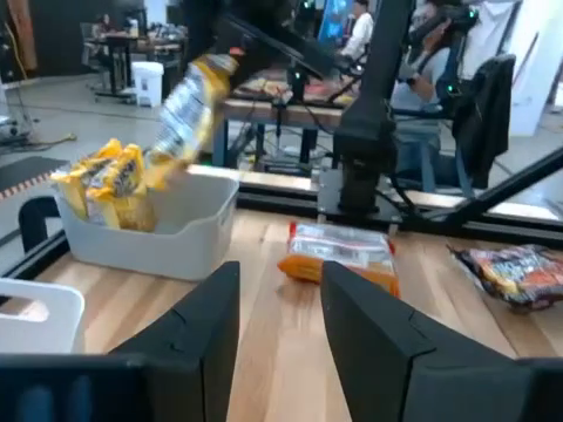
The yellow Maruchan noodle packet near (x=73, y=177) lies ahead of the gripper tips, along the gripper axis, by 30.7 cm.
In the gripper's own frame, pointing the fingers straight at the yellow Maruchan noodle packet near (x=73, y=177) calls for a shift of 20.7 cm left and 4.9 cm down.
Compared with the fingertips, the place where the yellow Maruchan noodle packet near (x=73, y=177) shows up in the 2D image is higher.
